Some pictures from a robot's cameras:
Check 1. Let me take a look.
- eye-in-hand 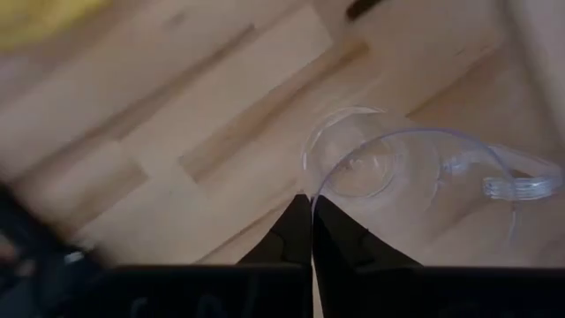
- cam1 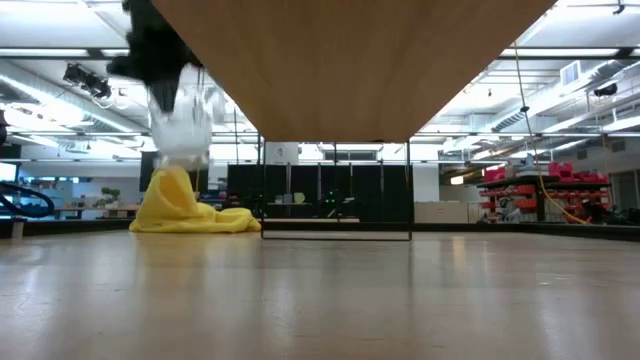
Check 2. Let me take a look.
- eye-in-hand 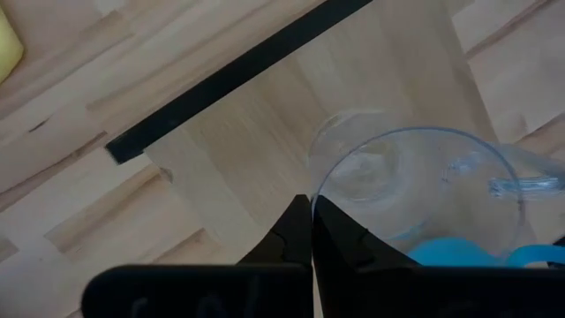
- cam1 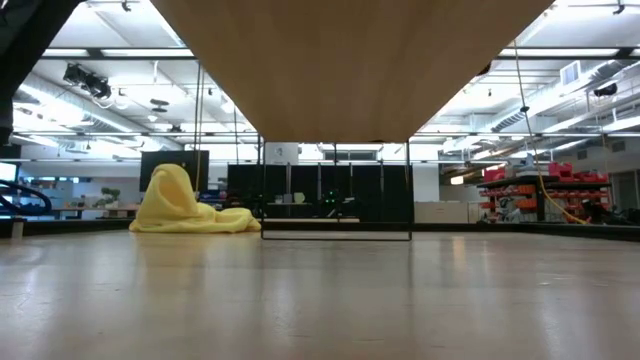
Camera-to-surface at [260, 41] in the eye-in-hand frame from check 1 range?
246 millimetres
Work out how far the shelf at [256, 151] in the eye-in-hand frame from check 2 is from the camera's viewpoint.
173 millimetres
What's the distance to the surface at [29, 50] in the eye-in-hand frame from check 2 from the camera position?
271 millimetres
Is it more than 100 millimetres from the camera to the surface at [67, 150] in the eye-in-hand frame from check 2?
Yes
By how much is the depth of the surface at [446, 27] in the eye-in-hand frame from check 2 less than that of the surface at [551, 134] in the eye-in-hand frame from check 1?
116 millimetres
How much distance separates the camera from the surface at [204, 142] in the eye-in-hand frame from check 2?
166 millimetres
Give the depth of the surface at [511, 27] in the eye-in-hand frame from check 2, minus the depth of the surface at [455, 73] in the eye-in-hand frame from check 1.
68 millimetres
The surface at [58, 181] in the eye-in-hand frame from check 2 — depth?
299 millimetres
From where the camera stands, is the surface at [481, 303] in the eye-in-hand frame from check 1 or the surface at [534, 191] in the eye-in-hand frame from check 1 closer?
The surface at [481, 303] in the eye-in-hand frame from check 1
